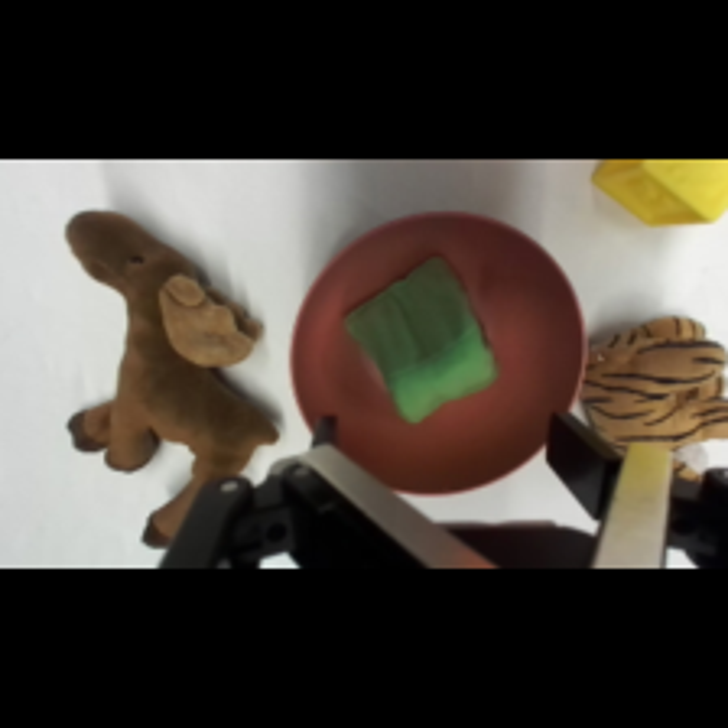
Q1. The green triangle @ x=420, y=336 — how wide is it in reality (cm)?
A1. 6.6 centimetres

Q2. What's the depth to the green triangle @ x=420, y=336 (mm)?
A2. 241 millimetres

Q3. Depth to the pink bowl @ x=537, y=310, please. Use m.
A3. 0.250 metres

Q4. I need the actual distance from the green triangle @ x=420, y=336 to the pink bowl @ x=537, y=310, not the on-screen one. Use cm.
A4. 7.8 centimetres

